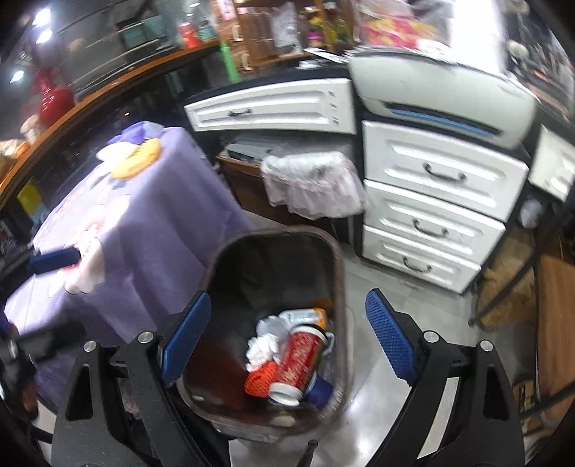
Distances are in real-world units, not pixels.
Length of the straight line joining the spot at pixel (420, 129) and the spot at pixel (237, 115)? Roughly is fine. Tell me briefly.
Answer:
Approximately 566 mm.
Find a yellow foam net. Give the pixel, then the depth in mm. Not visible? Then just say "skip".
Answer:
skip
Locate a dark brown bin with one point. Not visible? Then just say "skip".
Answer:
(339, 273)
